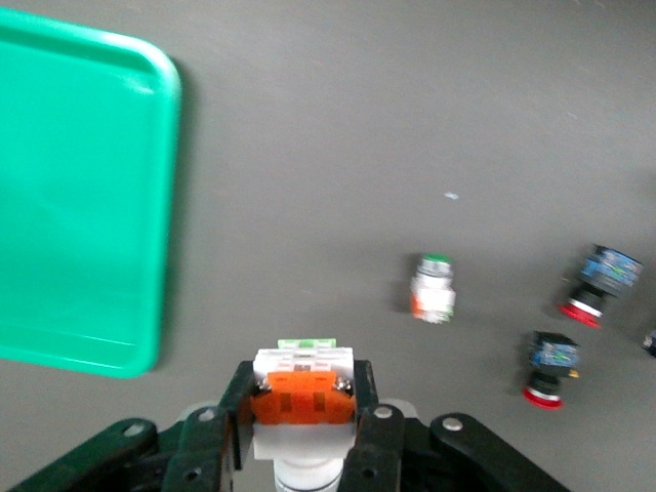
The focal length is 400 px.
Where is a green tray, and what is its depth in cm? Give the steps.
Position in the image: (89, 96)
Edge pixels: (90, 29), (90, 372)
Span in pixels = 372 - 29 = 343 px
Physical span ≈ 32.9 cm
Depth = focal length * physical span / span in pixels = 400 * 32.9 / 343 = 38.4 cm
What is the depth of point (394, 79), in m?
0.36
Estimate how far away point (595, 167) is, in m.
0.38
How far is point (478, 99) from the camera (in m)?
0.37
